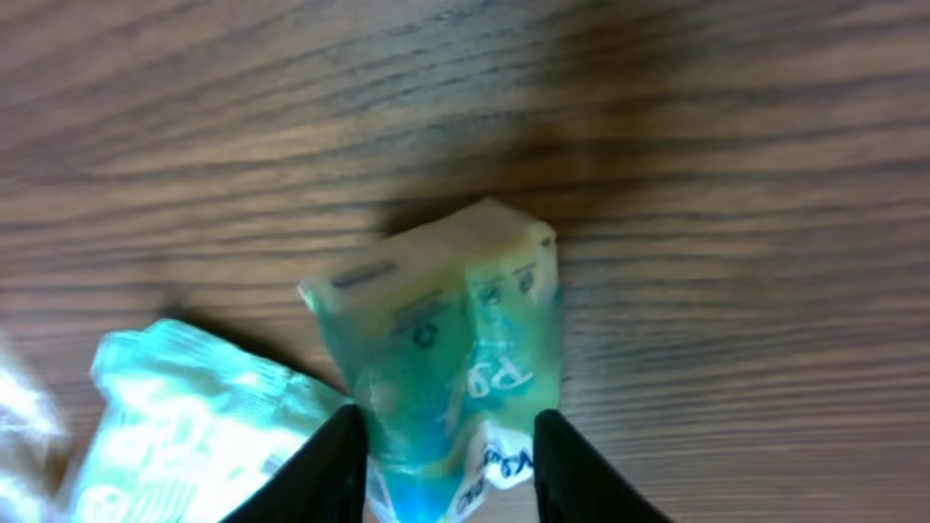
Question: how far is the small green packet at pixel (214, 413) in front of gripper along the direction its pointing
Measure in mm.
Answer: 32 mm

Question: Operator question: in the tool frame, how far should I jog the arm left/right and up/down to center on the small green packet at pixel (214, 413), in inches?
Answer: Left 2.8 in / down 1.0 in

